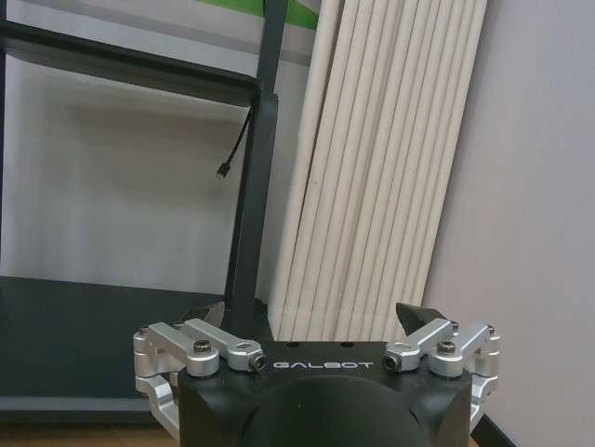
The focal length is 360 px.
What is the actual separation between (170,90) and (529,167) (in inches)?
28.53

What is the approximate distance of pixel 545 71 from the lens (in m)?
0.651

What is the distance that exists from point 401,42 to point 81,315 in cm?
87.3

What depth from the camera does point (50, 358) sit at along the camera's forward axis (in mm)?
591

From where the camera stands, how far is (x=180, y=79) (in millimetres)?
621

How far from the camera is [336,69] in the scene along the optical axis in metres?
0.757

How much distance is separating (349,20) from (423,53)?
0.577ft

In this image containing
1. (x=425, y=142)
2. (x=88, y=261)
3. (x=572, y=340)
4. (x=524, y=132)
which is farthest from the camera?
(x=88, y=261)

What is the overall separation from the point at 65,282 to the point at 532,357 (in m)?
0.986

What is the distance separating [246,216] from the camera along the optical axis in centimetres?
65.6

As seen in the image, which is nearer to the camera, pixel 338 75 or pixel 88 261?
pixel 338 75

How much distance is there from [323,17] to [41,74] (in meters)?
0.625

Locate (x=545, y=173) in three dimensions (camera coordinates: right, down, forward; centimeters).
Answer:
(44.5, -9.1, 62.8)

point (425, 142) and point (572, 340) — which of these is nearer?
point (572, 340)

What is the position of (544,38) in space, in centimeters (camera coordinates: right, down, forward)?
(46.7, -34.5, 66.1)

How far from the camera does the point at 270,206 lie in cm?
91.2

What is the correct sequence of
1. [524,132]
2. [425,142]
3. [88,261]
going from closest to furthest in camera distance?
1. [524,132]
2. [425,142]
3. [88,261]

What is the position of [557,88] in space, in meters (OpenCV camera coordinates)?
(0.464, -0.241, 0.625)

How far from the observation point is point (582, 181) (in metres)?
0.564

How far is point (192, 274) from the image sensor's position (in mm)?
943

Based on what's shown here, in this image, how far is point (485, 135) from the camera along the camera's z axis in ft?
2.549

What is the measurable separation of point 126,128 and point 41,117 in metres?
0.183

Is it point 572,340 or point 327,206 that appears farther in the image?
point 327,206
